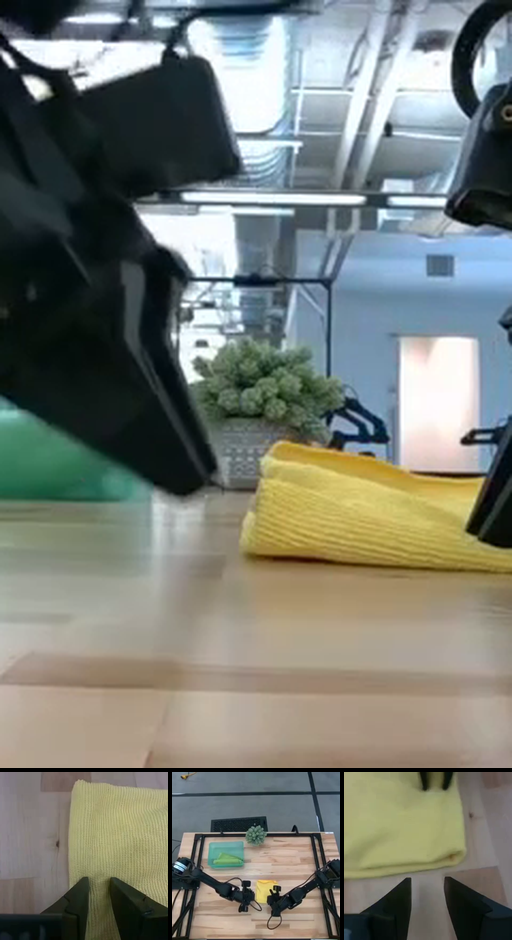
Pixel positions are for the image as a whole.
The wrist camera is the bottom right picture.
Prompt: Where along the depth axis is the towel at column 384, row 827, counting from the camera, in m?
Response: 0.133 metres from the camera.

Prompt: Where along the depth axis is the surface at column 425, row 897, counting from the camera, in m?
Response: 0.122 metres from the camera.

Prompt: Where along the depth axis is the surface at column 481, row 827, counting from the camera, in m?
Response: 0.134 metres from the camera.

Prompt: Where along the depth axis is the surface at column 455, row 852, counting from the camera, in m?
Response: 0.126 metres from the camera.

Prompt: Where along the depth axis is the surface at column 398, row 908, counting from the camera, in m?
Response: 0.062 metres from the camera.

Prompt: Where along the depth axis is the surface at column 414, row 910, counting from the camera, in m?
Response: 0.120 metres from the camera.

